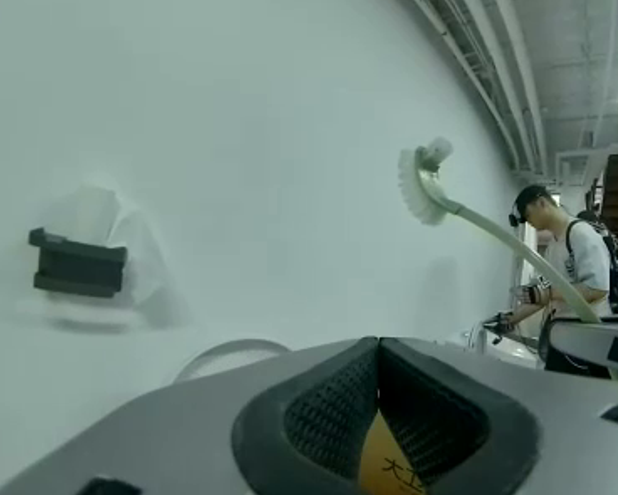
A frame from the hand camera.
1. From where the camera stands, is the surface at (306, 225) or the surface at (476, 171) closer?
the surface at (306, 225)
2. How much more remote from the camera is the surface at (484, 54) than the surface at (177, 326)? A rough figure will do. Spell it out.
five hundred sixty-six millimetres
3. Distance from the surface at (333, 150) to the surface at (511, 66)? A rough figure will do. Spell it out.
one thousand seven hundred one millimetres
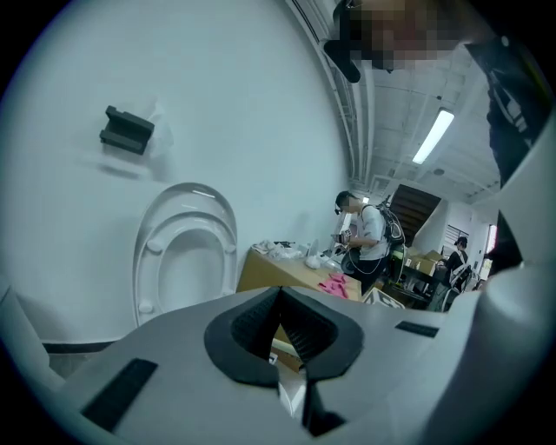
4. From where the camera stands, is the raised seat at (188, 253) or the surface at (309, 218) closer?
the raised seat at (188, 253)
5. How much more remote from the camera is the surface at (379, 131) than the surface at (219, 220)? A rough figure will do. Spell it out.
one thousand three hundred two millimetres
6. Distance from the raised seat at (188, 253) to the surface at (349, 116)? A rough figure will do. Spell it out.
two thousand four hundred fifty millimetres
